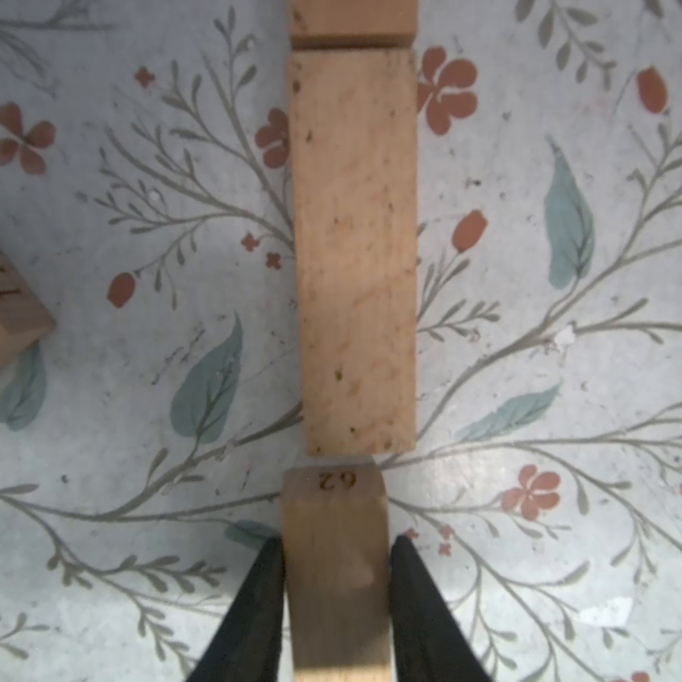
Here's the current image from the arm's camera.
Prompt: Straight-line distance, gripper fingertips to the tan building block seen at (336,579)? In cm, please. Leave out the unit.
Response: 1.3

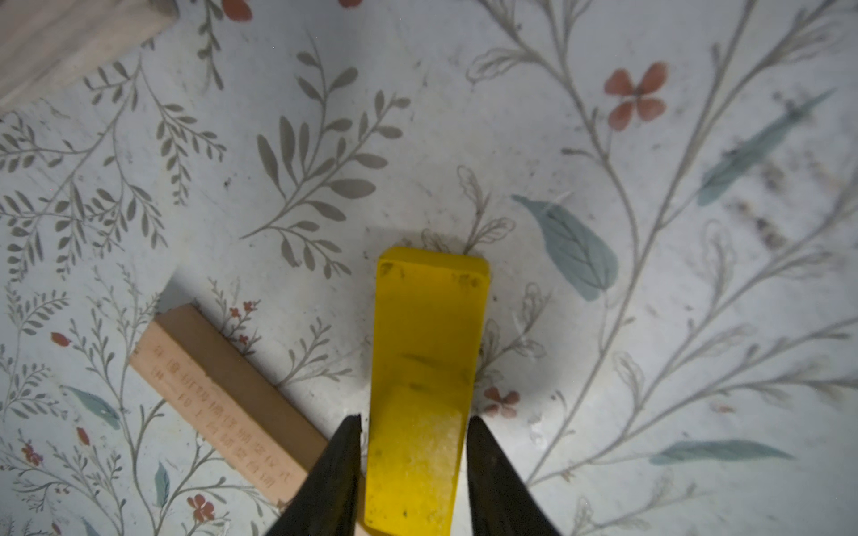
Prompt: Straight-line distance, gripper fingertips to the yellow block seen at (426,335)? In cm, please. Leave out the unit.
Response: 3.5

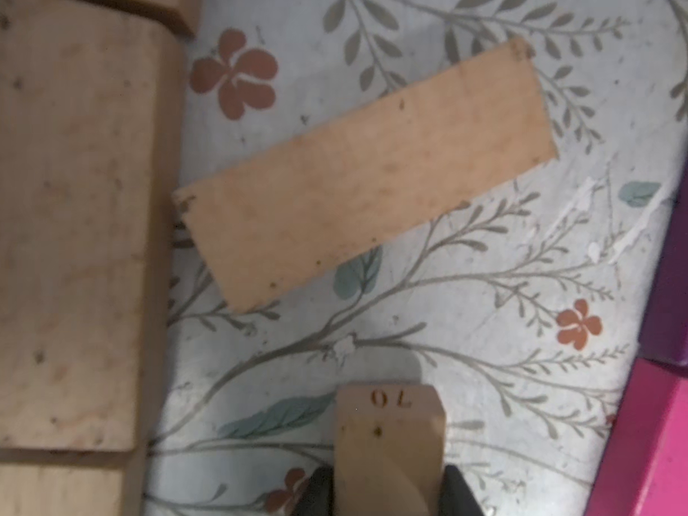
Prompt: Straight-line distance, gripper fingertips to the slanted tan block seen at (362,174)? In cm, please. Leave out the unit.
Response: 7.1

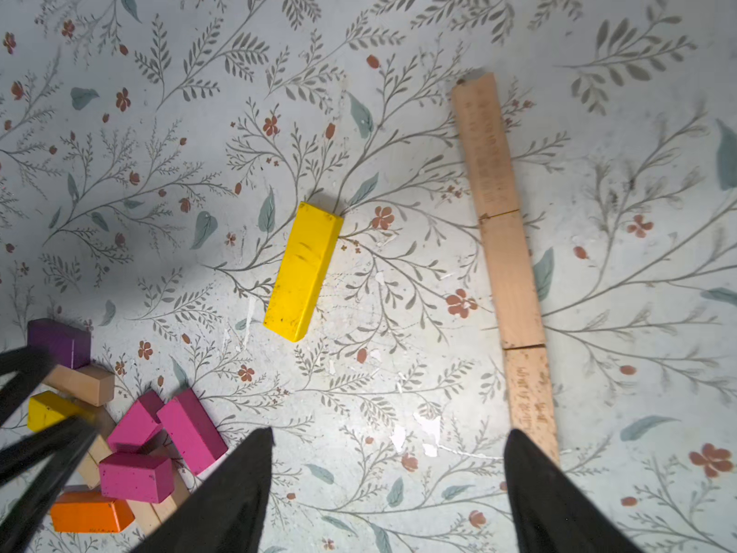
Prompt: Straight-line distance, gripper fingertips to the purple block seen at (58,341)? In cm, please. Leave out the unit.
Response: 36.1

